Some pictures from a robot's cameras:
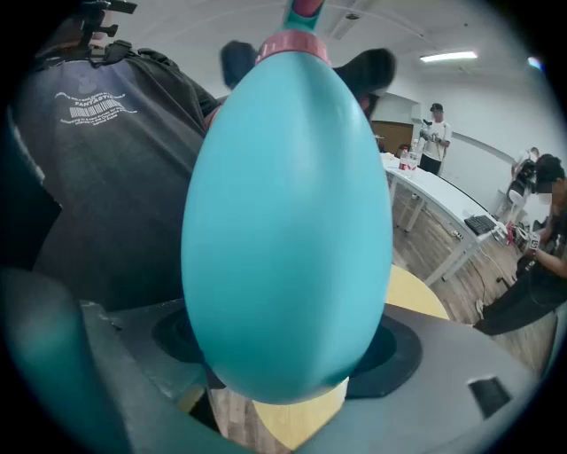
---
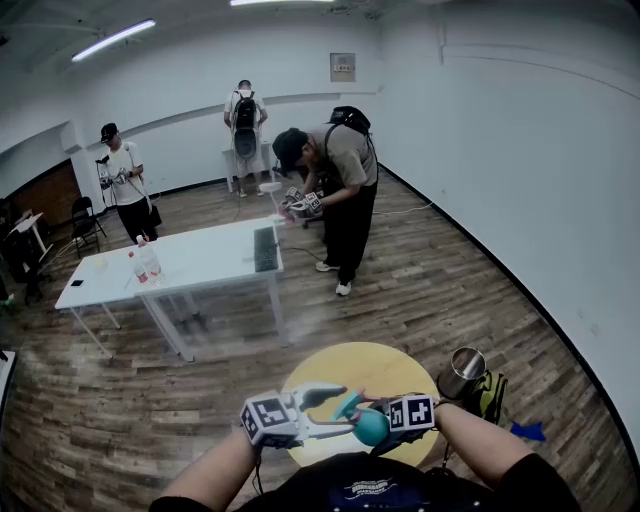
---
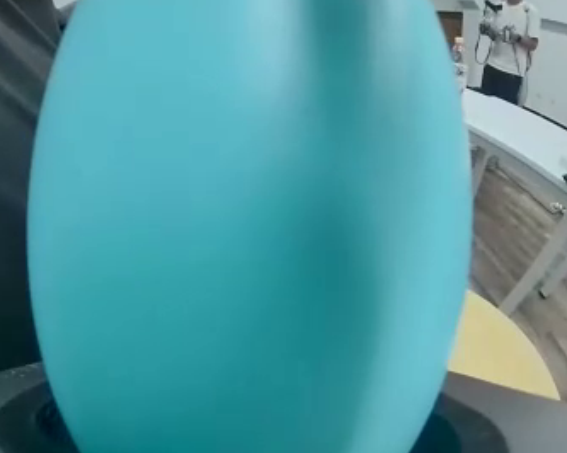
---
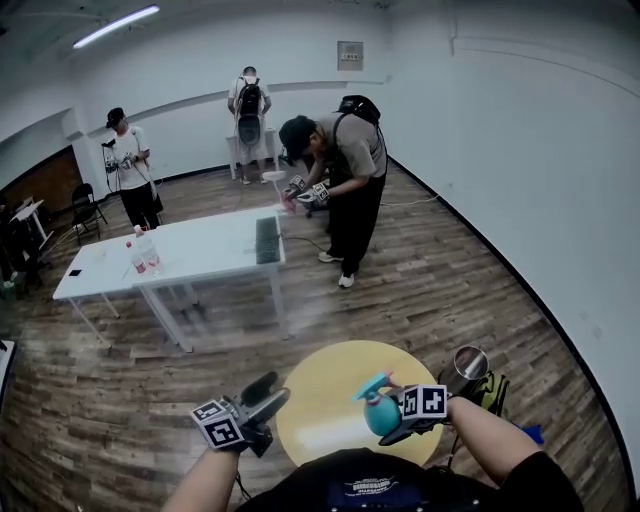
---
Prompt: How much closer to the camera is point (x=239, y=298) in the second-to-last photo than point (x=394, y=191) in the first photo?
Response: 1.039 m

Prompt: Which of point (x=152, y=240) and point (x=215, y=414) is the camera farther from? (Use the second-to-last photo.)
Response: Point (x=215, y=414)

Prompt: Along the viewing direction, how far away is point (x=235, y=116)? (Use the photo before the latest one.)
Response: 0.077 m

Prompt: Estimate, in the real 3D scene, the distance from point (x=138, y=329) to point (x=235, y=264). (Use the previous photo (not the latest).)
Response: 0.056 m

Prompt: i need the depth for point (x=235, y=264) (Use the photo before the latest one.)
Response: 0.079 m

